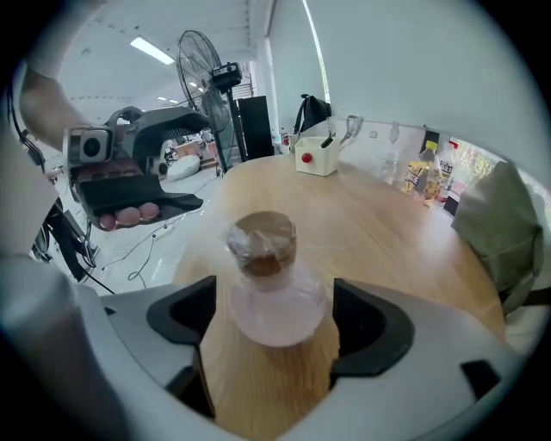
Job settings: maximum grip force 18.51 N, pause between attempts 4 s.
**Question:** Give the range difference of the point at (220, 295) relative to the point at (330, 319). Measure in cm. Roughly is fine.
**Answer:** The point at (220, 295) is farther by 3 cm.

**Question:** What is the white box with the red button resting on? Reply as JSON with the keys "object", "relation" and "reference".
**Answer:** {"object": "white box with red button", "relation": "on", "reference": "table"}

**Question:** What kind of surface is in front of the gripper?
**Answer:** It is a light brown, wood-look tabletop with a curved edge.

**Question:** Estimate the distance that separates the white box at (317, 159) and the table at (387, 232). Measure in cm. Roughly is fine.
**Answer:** I'd say 28 cm.

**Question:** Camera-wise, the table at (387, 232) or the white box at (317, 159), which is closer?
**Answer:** The table, it seems.

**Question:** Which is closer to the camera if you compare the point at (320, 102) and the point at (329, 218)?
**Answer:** The nearer one is the point at (329, 218).

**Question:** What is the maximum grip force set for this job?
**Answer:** The maximum grip force is set to 18.51 N.

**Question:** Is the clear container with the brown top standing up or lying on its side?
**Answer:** The clear container with the brown top is standing upright.

